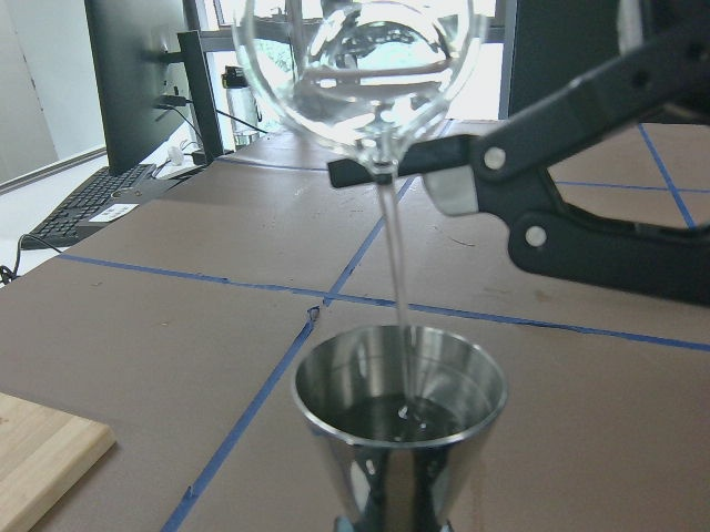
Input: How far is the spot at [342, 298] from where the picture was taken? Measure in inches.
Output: 22.2 in
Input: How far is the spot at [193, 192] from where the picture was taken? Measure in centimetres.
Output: 88.0 cm
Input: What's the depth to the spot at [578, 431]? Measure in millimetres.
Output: 383 mm
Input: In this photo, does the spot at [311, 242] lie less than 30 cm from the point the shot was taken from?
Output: Nope
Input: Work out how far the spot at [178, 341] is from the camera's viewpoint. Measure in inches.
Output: 20.0 in
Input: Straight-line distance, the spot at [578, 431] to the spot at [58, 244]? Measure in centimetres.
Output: 91.6 cm
